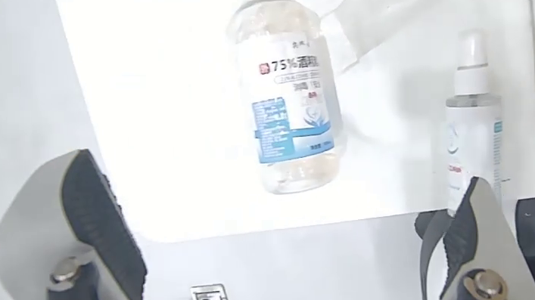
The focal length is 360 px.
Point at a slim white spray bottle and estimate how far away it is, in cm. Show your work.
Location: (474, 115)
Opposite edges: (445, 119), (502, 119)
Size in pixels = 502 - 445 = 57 px
Physical size: about 3.9 cm
Distance = focal length * physical size / size in pixels = 360 * 3.9 / 57 = 24.6 cm
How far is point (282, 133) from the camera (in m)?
0.26
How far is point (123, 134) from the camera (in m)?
0.36
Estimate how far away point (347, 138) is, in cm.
31.7
